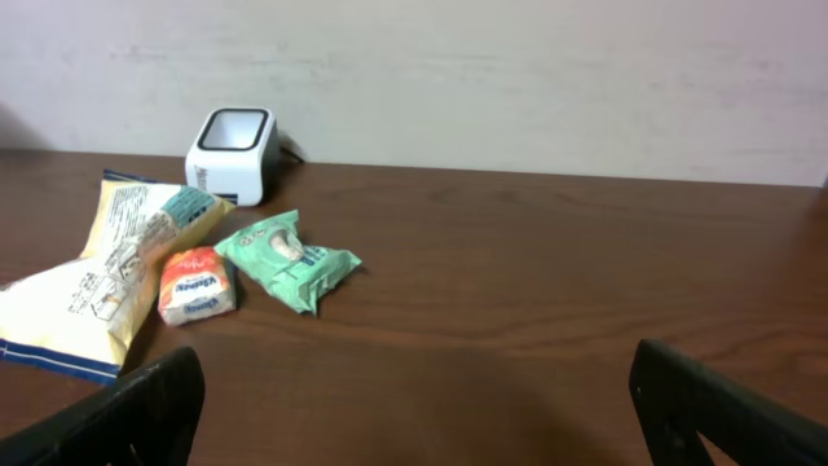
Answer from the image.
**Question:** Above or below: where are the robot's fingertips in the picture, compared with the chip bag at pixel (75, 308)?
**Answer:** In the picture, the robot's fingertips are below the chip bag at pixel (75, 308).

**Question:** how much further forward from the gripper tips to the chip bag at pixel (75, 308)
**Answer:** Around 16.1 centimetres forward.

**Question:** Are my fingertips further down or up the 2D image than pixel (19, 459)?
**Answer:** In the 2D image, the fingertips appear further up.

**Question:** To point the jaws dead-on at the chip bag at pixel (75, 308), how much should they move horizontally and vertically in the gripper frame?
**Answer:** Move the gripper 22.7 centimetres left and 9.3 centimetres down.

